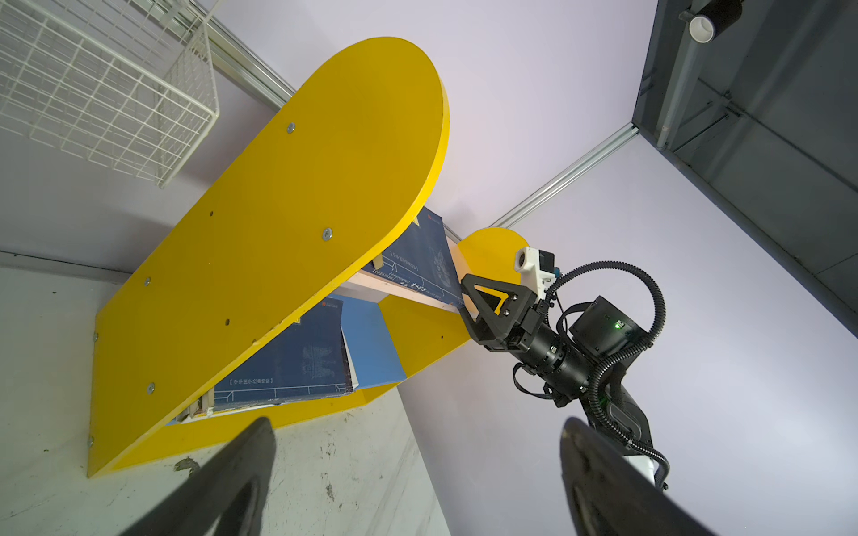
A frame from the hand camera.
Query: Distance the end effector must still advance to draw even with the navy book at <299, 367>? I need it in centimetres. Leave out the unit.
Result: 23.0
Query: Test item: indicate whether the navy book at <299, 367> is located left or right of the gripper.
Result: left
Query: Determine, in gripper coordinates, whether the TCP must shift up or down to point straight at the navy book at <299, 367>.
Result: down
